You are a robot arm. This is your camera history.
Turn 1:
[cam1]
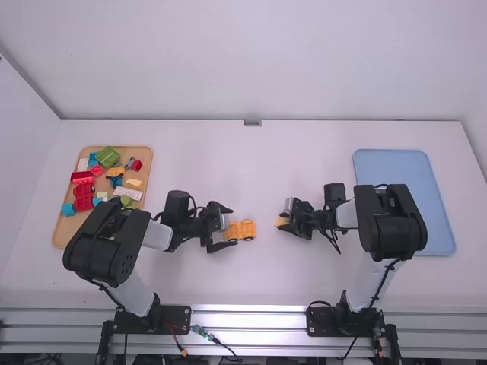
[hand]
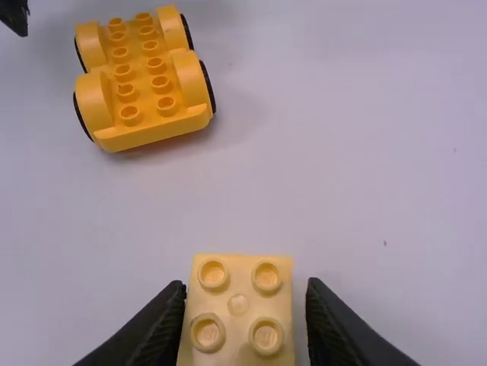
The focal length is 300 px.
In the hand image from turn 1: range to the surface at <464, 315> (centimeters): 10.2
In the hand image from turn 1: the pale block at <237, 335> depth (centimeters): 8.2
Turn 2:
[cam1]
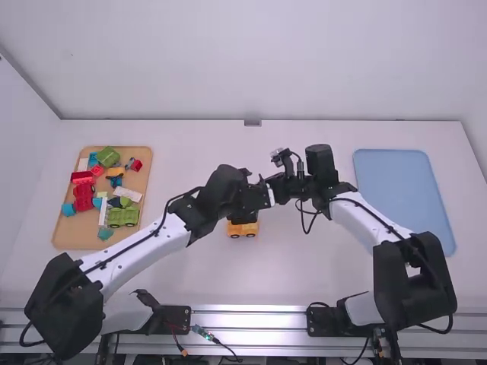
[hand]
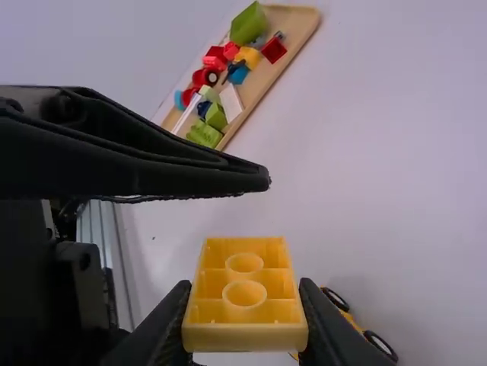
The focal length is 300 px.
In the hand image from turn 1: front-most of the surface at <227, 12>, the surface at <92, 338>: surface at <92, 338>
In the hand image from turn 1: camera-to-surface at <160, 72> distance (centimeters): 14.9
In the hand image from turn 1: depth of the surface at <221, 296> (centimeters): 8.8
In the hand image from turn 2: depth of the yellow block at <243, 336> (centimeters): 7.5
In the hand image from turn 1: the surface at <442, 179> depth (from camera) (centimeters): 13.3
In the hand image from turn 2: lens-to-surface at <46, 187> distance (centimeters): 6.5
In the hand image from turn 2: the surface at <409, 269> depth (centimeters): 23.7
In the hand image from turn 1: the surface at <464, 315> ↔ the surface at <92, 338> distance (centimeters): 12.9
